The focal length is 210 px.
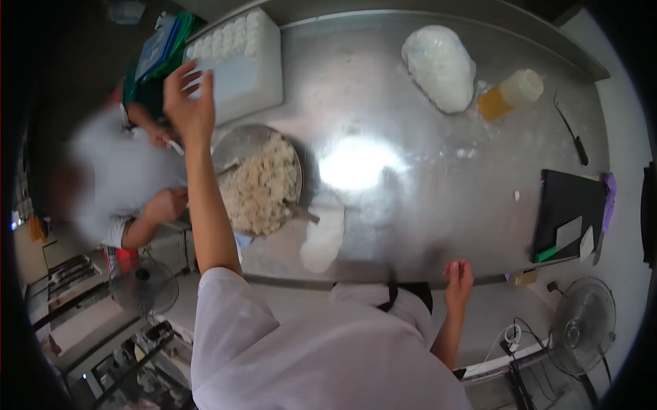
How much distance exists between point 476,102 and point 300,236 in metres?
0.630

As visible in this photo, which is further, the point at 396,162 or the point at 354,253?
the point at 354,253

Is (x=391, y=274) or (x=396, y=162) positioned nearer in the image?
(x=396, y=162)

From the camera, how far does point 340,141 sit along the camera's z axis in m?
0.523

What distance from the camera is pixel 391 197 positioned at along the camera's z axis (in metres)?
0.532

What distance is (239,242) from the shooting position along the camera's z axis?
629mm

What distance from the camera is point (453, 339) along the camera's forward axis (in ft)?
1.173

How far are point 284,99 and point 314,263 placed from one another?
48.7 centimetres

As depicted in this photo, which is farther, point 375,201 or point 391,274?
point 391,274

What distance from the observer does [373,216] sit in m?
0.553

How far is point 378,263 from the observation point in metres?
0.589

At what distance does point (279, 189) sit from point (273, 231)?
10.9 cm

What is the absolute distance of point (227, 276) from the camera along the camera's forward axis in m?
0.295

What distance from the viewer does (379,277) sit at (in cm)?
60.3

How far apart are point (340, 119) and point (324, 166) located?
0.441ft

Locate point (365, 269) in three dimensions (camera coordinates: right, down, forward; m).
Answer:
(0.082, 0.160, 0.596)

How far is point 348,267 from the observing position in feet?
1.952

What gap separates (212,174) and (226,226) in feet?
0.305

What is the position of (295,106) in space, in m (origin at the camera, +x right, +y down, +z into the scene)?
(-0.115, -0.299, 0.523)

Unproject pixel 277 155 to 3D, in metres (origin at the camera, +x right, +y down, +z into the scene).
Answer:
(-0.140, -0.139, 0.472)

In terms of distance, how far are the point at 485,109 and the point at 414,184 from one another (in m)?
0.302
